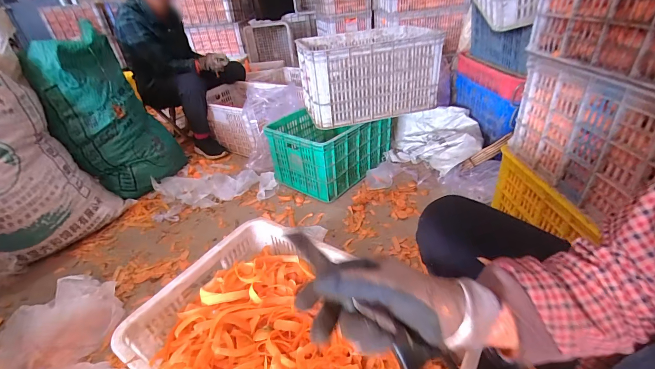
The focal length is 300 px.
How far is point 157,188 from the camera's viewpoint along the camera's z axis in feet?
4.405

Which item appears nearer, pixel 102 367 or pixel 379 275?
pixel 379 275

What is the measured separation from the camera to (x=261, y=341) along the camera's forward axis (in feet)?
1.828

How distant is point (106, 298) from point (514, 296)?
40.59 inches

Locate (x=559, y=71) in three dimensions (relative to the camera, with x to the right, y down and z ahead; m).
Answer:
(0.486, -0.238, 0.636)

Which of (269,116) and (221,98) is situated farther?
(221,98)

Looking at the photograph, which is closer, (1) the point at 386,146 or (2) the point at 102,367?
(2) the point at 102,367

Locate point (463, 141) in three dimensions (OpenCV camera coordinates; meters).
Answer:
(0.544, -0.172, 1.212)

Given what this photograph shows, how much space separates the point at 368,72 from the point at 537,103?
551 millimetres

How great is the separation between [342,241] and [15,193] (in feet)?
3.448

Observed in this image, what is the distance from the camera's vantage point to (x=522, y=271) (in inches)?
11.29

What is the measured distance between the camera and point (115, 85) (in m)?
1.193

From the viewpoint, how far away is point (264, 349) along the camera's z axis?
55.1cm

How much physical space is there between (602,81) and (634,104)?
0.077m

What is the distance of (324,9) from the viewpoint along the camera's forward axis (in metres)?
2.239

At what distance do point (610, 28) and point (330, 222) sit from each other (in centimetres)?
83.6

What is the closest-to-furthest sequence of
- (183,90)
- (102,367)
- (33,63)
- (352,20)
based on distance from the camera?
(102,367), (33,63), (183,90), (352,20)

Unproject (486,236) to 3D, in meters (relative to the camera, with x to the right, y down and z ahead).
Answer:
(0.247, 0.081, 0.470)

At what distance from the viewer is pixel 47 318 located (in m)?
0.798

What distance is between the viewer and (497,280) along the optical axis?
0.945 feet

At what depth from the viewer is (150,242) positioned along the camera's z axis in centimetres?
110.5

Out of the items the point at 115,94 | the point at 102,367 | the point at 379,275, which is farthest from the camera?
the point at 115,94

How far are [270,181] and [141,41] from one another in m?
0.992
